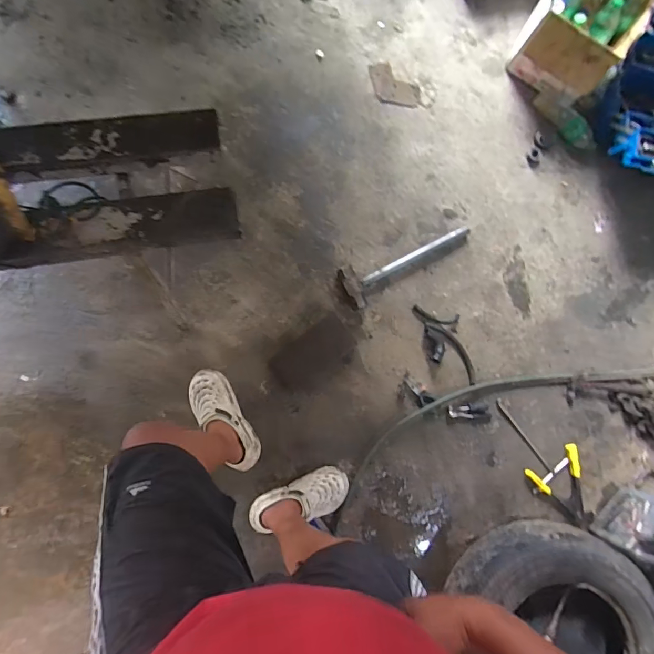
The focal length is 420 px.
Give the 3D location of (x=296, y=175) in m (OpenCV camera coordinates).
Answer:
(-0.102, -0.512, 1.419)

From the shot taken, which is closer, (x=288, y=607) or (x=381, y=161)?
(x=288, y=607)

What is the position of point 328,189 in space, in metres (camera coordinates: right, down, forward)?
(0.006, -0.455, 1.394)

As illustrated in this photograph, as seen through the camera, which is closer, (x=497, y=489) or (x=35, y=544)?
(x=35, y=544)

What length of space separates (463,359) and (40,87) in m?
1.623

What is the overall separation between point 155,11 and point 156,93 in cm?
33.0

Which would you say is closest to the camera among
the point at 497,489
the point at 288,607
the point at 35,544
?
the point at 288,607

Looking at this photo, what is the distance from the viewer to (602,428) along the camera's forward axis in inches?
56.51

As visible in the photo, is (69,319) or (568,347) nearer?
(69,319)

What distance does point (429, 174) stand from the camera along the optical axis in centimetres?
144.4

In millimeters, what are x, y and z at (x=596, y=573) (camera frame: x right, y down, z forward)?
(789, 721, 1232)

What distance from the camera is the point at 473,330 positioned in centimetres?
139.3

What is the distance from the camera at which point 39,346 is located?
127.1 centimetres

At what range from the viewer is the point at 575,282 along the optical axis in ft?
4.700

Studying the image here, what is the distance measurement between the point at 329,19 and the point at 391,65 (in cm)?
25.8

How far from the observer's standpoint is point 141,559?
524 mm

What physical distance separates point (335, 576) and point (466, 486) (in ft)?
2.815

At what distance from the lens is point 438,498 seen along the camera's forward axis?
135.6 cm

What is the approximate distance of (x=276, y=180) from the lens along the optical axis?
142.5 cm

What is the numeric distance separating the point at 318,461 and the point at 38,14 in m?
1.679

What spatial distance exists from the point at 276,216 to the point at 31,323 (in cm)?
81.8

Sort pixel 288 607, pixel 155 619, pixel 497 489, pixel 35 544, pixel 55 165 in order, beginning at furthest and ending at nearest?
1. pixel 497 489
2. pixel 35 544
3. pixel 55 165
4. pixel 155 619
5. pixel 288 607

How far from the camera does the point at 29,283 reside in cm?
128.1
